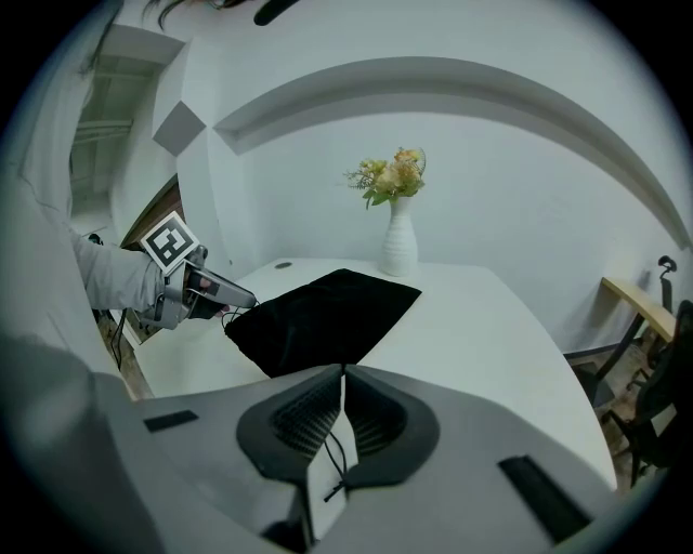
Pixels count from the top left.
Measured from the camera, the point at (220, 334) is 0.261 meters away.
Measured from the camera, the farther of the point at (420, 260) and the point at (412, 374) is the point at (420, 260).
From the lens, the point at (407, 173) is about 0.301 meters away.
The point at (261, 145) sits 0.630 meters from the camera.
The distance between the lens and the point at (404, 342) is 0.227 meters.
